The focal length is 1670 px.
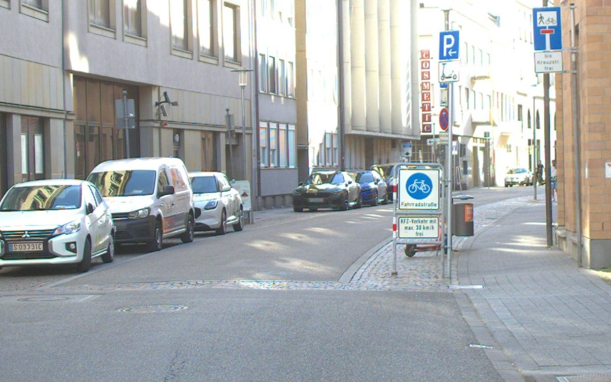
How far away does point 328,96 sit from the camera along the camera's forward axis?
69.5 metres

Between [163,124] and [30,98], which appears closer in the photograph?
[30,98]

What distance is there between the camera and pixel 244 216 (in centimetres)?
3956

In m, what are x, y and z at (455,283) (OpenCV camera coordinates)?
(2.10, 1.28, 23.32)

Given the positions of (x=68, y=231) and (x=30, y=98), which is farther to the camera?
(x=30, y=98)

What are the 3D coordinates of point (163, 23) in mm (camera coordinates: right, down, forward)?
(-3920, -4605, 46344)

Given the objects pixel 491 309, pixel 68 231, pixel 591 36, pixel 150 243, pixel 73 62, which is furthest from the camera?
pixel 73 62

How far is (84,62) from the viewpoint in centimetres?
3934

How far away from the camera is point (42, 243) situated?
2579 cm

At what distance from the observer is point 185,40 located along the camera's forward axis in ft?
161

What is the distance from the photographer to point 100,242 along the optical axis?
26504 mm

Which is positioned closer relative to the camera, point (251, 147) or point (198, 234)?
point (198, 234)

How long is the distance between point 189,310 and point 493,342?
4296mm

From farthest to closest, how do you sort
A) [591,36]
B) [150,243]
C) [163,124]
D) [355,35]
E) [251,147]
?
[355,35] > [251,147] > [163,124] > [150,243] > [591,36]

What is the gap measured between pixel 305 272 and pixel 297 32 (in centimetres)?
3955

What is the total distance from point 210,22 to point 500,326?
36.0m

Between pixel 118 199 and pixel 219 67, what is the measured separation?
78.6 feet

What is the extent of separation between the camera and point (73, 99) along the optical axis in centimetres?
3853

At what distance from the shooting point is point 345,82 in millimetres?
72842

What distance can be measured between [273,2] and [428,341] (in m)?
45.4

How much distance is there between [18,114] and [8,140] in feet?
4.39

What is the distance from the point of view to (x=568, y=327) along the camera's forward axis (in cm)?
1624

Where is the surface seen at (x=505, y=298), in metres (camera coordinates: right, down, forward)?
(2.37, 1.26, 19.82)
